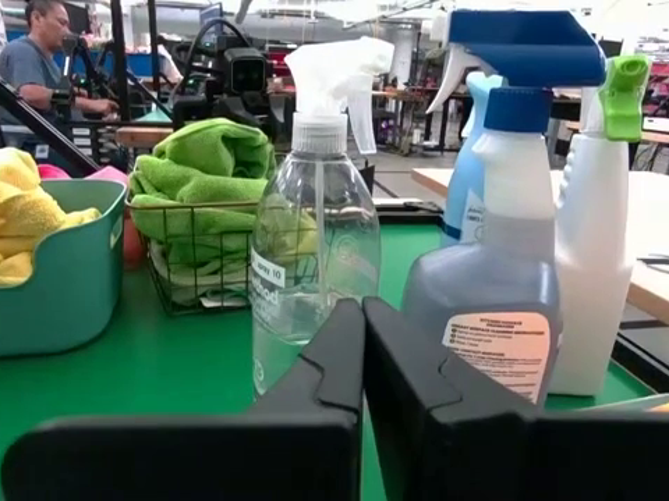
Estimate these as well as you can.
<question>Say the depth of the spot at pixel <57, 284>. Answer in a sentence.</question>
<answer>The spot at pixel <57, 284> appears at a camera distance of 0.36 m.</answer>
<question>Work out whether the spot at pixel <133, 149> or the spot at pixel <114, 344> is the more distant one. Answer in a sentence.</question>
<answer>Of the spot at pixel <133, 149> and the spot at pixel <114, 344>, the more remote from the camera is the spot at pixel <133, 149>.</answer>
<question>Which is nearer in depth, the spot at pixel <574, 294> or the spot at pixel <664, 46>? Answer in a sentence.</question>
<answer>Between the spot at pixel <574, 294> and the spot at pixel <664, 46>, the one closer to the camera is the spot at pixel <574, 294>.</answer>
<question>Depth of the spot at pixel <31, 405> from the viewer? Answer in a sentence.</question>
<answer>The z-distance from the camera to the spot at pixel <31, 405> is 0.33 m.</answer>
<question>Distance of the spot at pixel <494, 397> from camera < 0.03 m? (yes/no)</question>
<answer>No.</answer>
<question>Please determine how far apart the spot at pixel <574, 294> and the spot at pixel <133, 149> are. Answer in a sentence.</question>
<answer>Going straight from the spot at pixel <574, 294> to the spot at pixel <133, 149> covers 2.11 m.</answer>
<question>The spot at pixel <664, 46> is how far from the spot at pixel <114, 344>? Answer in a sentence.</question>
<answer>The vector from the spot at pixel <114, 344> to the spot at pixel <664, 46> has a length of 5.34 m.</answer>
